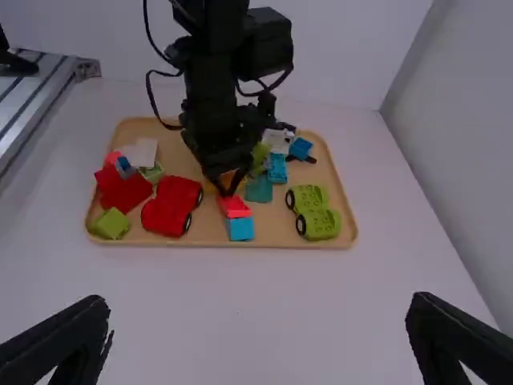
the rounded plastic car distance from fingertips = 0.35 metres
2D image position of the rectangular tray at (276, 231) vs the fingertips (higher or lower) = higher
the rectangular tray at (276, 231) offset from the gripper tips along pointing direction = 0.31 metres
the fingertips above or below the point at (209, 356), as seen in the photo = above
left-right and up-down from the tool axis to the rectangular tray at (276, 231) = 0.03 metres to the right; 0.17 metres down
